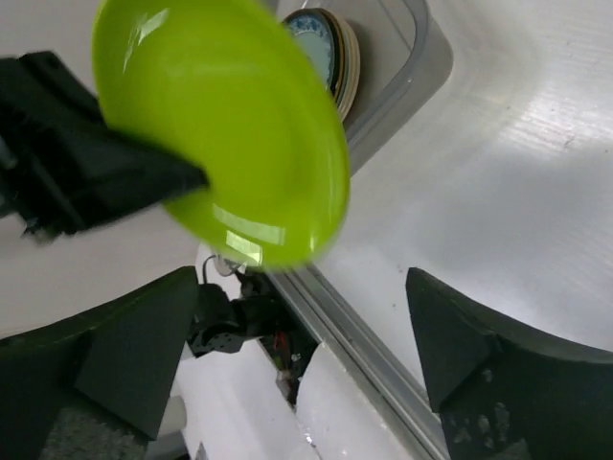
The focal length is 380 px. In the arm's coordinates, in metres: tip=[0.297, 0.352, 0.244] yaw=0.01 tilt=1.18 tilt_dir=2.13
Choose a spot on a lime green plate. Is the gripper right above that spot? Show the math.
Lime green plate: at (203, 79)
Going straight down, the gripper lands at: (540, 259)
Error right in the image: about -0.055 m
Error up in the image: about 0.094 m
Image right, in the arm's axes = (cos(yaw), sin(yaw)) = (cos(0.01), sin(0.01)) = (1.000, 0.010)
Image up, in the arm's axes = (-sin(yaw), cos(yaw)) = (-0.010, 1.000)
Move = error right * image right + error up * image up = -0.055 * (1.000, 0.010) + 0.094 * (-0.010, 1.000) = (-0.056, 0.093) m
Goal = tip + move = (0.297, 0.352) + (-0.056, 0.093) = (0.241, 0.445) m
Length of the move = sqrt((-0.056)^2 + 0.093^2) = 0.109 m
Lined up (within 0.02 m)? 0.109 >= 0.02, so no
